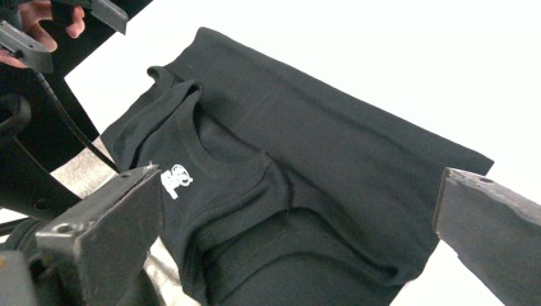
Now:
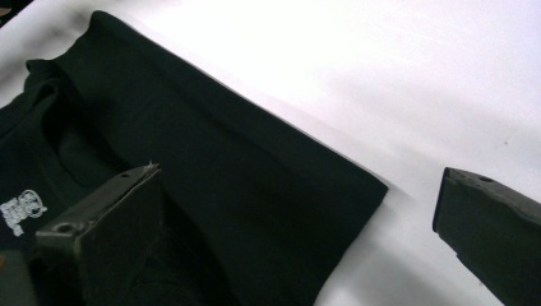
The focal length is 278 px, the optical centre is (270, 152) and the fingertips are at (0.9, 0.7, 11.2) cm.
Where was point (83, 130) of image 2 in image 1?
[212, 121]
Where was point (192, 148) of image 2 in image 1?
[312, 135]
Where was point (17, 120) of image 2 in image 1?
[171, 110]
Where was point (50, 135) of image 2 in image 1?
[196, 123]
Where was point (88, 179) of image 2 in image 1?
[225, 157]
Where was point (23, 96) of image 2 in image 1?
[170, 92]
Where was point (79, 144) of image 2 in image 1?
[216, 131]
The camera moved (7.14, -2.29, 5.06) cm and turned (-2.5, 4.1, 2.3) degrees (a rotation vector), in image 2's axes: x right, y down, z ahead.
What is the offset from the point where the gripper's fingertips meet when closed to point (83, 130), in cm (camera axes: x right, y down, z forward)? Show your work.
Match in image 1: (212, 121)
Lens distortion: small
With the camera's turn undone = (212, 121) rotated by (2.5, -4.1, -2.3) degrees = (189, 111)
Disparity in x = 189 - 83 = 106 px
Pixels from centre = 189 - 270 = -81 px
Depth = (focal length · move right - pixels from centre · move ahead) / disparity = (278 · 7.14 - (-81) · 5.06) / 106 = (1984.92 - (-409.86)) / 106 = 2394.78 / 106 = 22.6 cm
Right of the camera = (x - centre x) · depth / focal length = (83 - 270) · 22.6 / 278 = -15.2 cm
Down from the camera = (y - centre y) · depth / focal length = (130 - 152) · 22.6 / 278 = -1.8 cm
From the fingertips = (right, down, depth) - fingertips = (-15.2, -1.8, 22.6) - (0.9, 0.7, 11.2) = (-16.1, -2.5, 11.4) cm
Would closing now pinch that exact spot? no
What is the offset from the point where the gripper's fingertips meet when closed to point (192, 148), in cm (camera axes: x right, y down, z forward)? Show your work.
Match in image 1: (312, 135)
Lens distortion: small
With the camera's turn undone = (312, 135) rotated by (2.5, -4.1, -2.3) degrees = (291, 122)
Disparity in x = 291 - 192 = 99 px
Pixels from centre = 291 - 270 = 21 px
Depth = (focal length · move right - pixels from centre · move ahead) / disparity = (278 · 7.14 - 21 · 5.06) / 99 = (1984.92 - 106.26) / 99 = 1878.66 / 99 = 19.0 cm
Right of the camera = (x - centre x) · depth / focal length = (192 - 270) · 19.0 / 278 = -5.3 cm
Down from the camera = (y - centre y) · depth / focal length = (148 - 152) · 19.0 / 278 = -0.3 cm
From the fingertips = (right, down, depth) - fingertips = (-5.3, -0.3, 19.0) - (0.9, 0.7, 11.2) = (-6.2, -1.0, 7.8) cm
Would closing now pinch that exact spot? no
